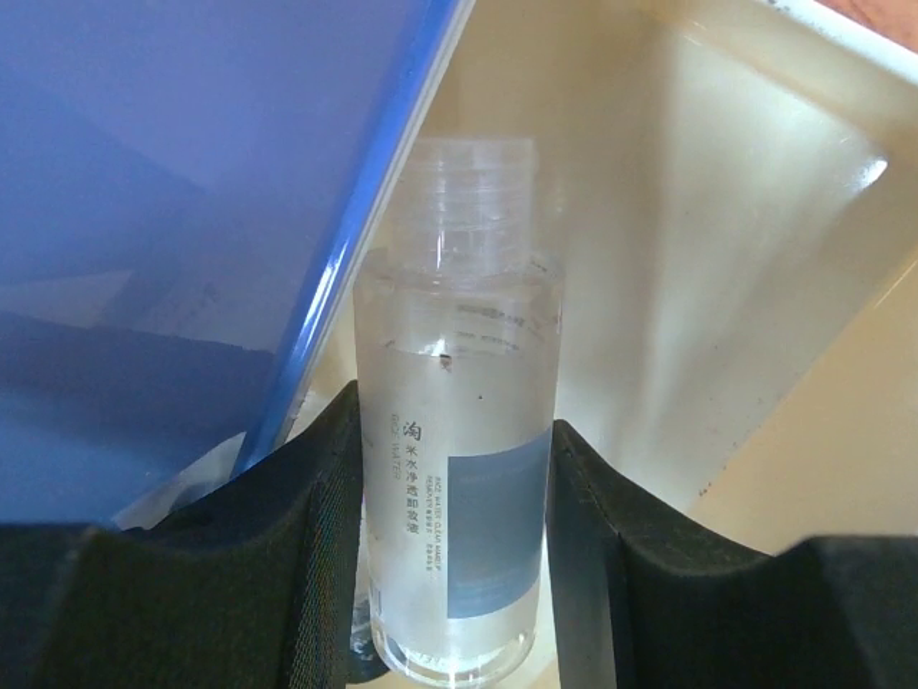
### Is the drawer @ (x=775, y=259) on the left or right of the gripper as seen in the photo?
Right.

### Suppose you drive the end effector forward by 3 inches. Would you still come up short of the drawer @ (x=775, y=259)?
No.

